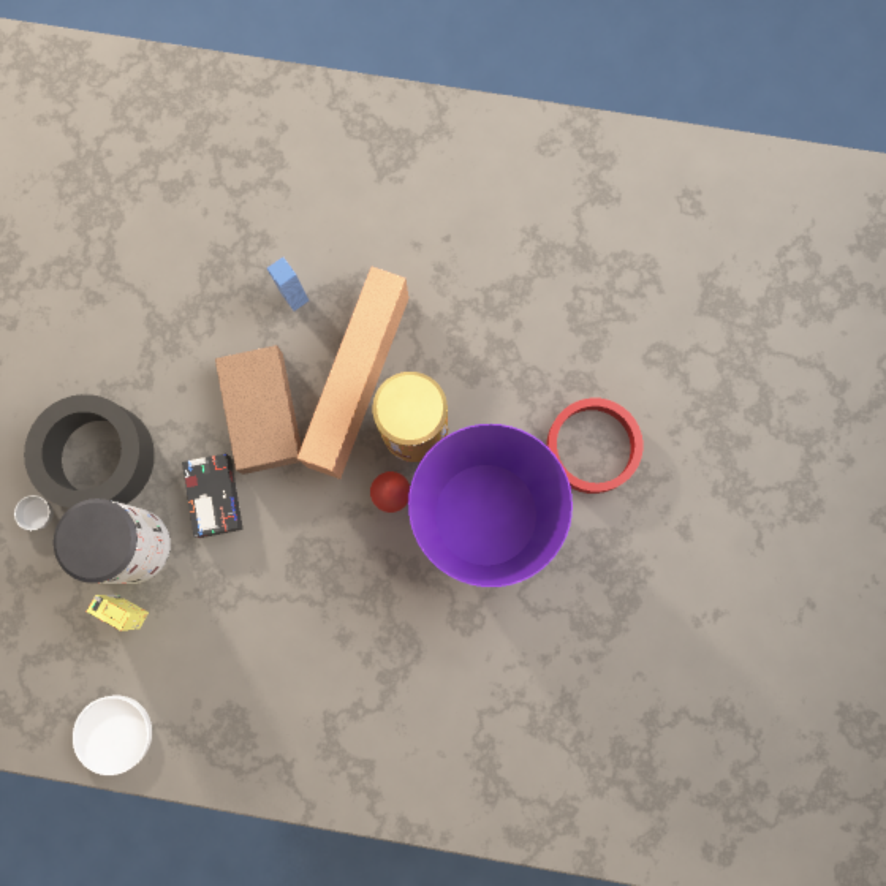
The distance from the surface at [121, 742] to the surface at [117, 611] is 14cm.
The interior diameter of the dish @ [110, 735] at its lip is 7cm.
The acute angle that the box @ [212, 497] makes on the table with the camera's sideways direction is 79 degrees.
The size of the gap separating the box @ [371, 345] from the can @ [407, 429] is 2cm.
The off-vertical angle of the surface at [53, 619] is 90 degrees.
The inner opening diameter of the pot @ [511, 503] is 14cm.
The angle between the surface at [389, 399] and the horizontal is 0 degrees.
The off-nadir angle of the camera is 9 degrees.
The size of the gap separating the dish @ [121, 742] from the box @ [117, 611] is 6cm.
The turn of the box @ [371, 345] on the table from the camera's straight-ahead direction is 24 degrees.
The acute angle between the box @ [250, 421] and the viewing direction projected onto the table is 8 degrees.
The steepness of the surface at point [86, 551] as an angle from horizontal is 0 degrees.
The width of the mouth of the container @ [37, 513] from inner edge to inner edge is 3cm.
